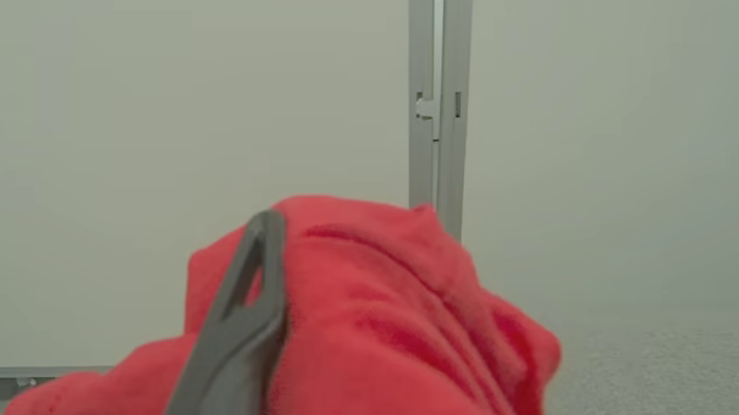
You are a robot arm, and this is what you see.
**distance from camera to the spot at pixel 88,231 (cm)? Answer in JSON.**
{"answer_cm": 85.2}

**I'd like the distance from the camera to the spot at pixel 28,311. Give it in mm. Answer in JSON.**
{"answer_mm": 886}

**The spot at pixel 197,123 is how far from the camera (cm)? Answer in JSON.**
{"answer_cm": 81.4}

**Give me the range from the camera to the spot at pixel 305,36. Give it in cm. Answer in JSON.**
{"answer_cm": 79.1}

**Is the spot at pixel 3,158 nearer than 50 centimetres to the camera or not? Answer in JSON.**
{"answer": false}

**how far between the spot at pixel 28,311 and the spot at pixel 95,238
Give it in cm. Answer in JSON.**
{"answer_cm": 17.9}

